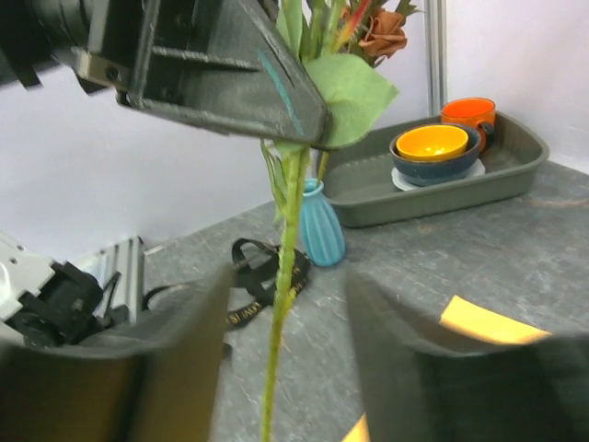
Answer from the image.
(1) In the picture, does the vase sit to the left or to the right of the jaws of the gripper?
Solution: right
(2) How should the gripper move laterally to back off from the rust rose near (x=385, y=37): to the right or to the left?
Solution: left
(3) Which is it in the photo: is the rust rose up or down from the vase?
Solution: up
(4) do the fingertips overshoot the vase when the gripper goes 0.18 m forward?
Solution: no
